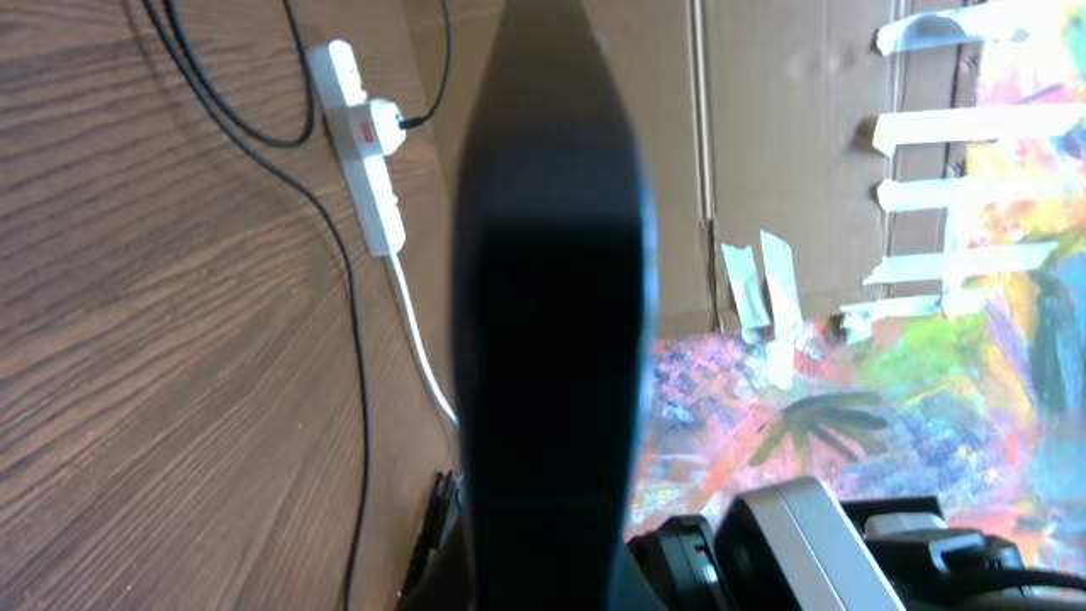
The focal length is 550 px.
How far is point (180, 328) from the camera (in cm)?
30.0
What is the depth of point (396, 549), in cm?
53.4
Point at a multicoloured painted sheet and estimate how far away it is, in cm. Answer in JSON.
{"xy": [934, 409], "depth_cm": 112.6}
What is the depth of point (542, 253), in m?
0.047
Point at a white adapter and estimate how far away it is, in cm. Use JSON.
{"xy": [363, 119], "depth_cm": 50.6}
